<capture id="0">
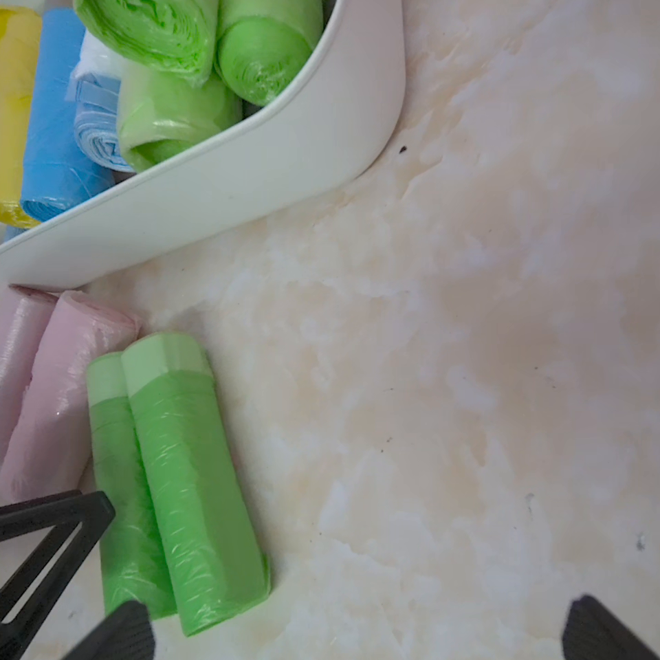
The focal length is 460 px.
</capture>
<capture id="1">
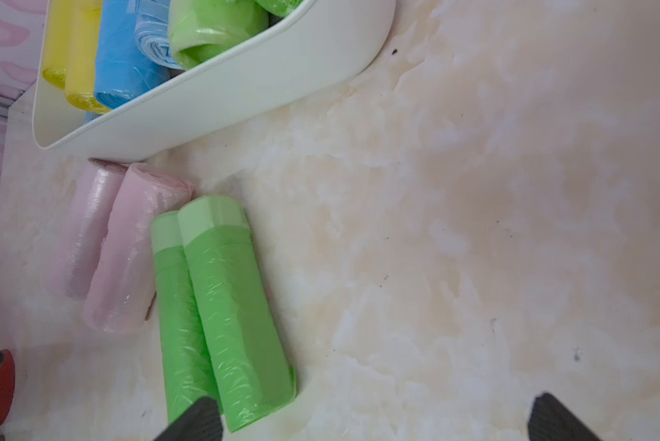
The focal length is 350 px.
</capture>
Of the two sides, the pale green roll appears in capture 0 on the left.
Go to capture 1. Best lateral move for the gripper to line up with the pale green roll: left.
